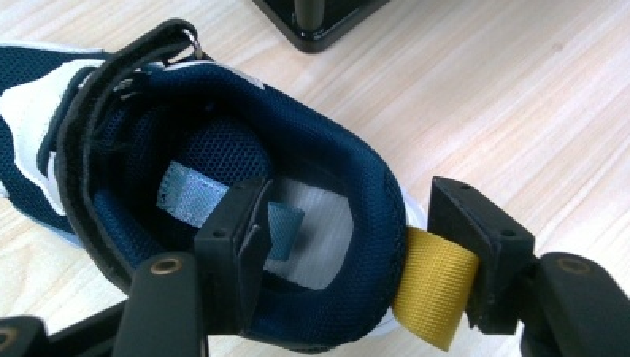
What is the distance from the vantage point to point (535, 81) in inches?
7.76

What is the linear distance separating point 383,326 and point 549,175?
0.12 meters

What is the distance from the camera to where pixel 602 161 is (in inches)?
7.41

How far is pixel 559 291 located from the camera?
2.35 inches

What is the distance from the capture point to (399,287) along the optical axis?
0.334 ft

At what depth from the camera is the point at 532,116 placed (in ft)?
0.63

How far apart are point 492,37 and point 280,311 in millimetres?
197

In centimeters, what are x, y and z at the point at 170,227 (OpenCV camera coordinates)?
(-4.9, 1.7, 11.8)

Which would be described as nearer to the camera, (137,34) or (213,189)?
(213,189)

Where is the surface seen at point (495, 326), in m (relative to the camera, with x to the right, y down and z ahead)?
(0.040, 0.033, 0.075)

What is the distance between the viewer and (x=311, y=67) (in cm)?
19.6

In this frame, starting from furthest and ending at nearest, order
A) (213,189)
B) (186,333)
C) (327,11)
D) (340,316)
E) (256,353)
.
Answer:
(327,11) > (256,353) > (213,189) > (340,316) > (186,333)

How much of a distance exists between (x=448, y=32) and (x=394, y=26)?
0.03m

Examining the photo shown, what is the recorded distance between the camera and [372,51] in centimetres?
19.9

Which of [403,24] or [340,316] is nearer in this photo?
[340,316]

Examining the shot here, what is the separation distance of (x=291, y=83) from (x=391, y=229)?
0.12 metres

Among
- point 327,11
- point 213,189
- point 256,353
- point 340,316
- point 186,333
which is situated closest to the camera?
point 186,333

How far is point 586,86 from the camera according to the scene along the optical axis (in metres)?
0.20

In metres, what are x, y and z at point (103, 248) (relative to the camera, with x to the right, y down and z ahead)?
(-0.055, 0.018, 0.088)

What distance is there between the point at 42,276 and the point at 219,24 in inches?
6.45

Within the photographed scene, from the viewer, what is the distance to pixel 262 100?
0.384 feet

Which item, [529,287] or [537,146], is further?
[537,146]

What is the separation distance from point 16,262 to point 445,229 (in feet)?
0.67
